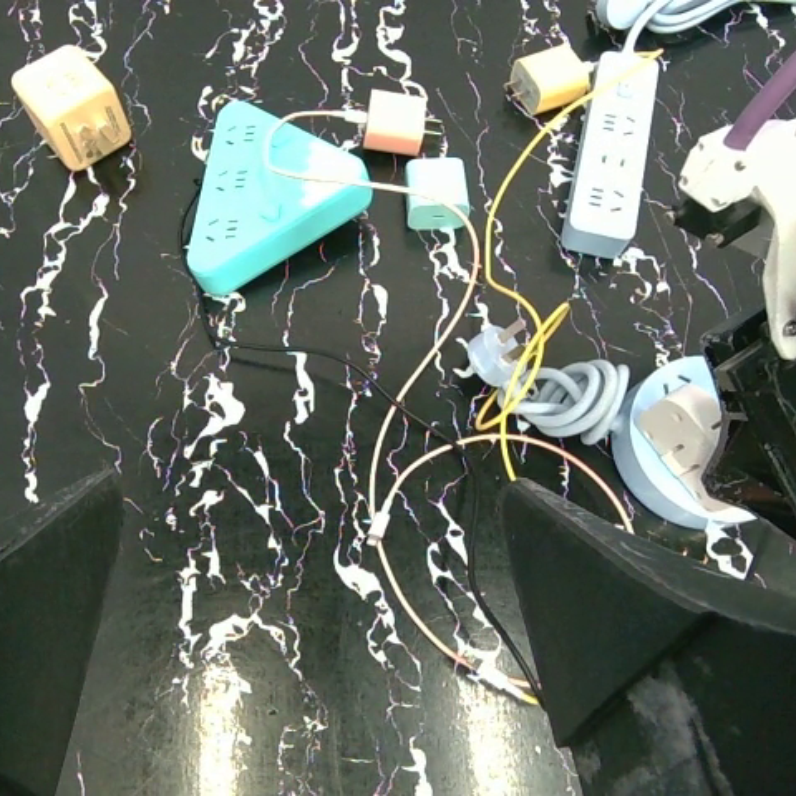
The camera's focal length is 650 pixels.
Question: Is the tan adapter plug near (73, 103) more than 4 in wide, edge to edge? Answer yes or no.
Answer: no

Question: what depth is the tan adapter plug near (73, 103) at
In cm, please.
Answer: 45.0 cm

